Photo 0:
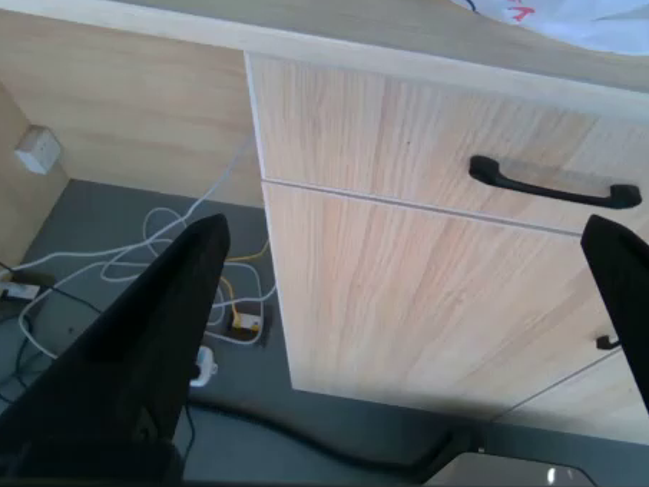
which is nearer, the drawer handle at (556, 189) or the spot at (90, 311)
The drawer handle at (556, 189).
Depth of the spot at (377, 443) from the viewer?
Roughly 100.0 cm.
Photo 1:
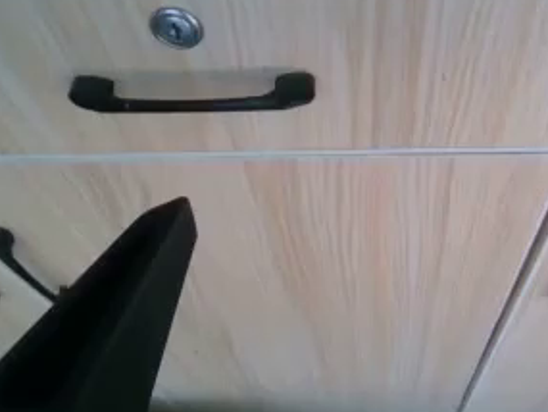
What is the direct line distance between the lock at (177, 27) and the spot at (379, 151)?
Roughly 14.2 cm.
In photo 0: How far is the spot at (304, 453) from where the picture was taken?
Roughly 99.0 cm.
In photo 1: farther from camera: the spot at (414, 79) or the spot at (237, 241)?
The spot at (237, 241).
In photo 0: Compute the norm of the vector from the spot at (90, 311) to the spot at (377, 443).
Roughly 68.3 cm.
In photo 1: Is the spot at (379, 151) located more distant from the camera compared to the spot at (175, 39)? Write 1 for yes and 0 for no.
1
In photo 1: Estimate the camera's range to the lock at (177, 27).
Roughly 31.2 cm.
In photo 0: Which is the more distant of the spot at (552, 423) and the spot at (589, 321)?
The spot at (552, 423).
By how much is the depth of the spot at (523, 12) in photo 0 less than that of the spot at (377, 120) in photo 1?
8.7 cm.
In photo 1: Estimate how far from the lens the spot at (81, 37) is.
Roughly 32.1 cm.
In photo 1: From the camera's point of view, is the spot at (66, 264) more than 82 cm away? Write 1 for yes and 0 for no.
0
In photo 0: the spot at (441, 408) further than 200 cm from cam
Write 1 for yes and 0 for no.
0
